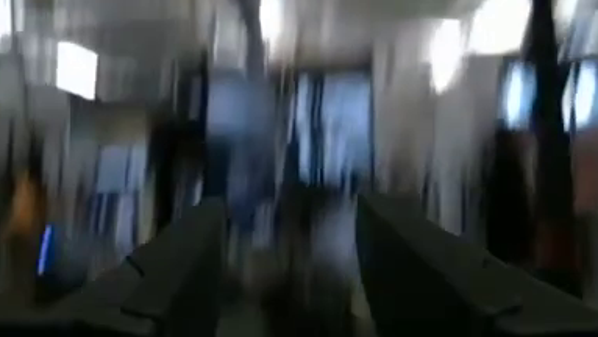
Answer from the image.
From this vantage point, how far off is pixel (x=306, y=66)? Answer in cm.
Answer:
246.7 centimetres
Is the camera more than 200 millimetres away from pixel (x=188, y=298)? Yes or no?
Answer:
No
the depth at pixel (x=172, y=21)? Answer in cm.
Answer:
245.0 centimetres
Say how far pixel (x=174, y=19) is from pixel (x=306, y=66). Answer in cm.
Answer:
70.8 centimetres
